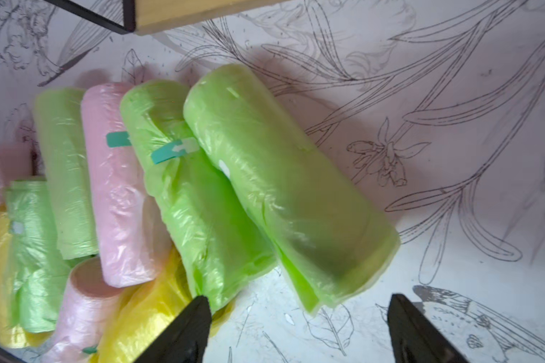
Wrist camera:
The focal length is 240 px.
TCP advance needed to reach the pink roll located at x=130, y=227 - 7.5 cm
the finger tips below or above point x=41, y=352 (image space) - above
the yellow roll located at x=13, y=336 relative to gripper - left: 28.2 cm, down: 15.5 cm and forward: 8.1 cm
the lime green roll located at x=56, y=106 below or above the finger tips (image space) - above
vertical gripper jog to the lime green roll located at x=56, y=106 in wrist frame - up: 4.4 cm
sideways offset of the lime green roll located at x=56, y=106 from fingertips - left: 19.9 cm
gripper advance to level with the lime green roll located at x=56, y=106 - 13.5 cm
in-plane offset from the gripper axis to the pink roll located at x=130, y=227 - left: 12.1 cm and down: 2.3 cm
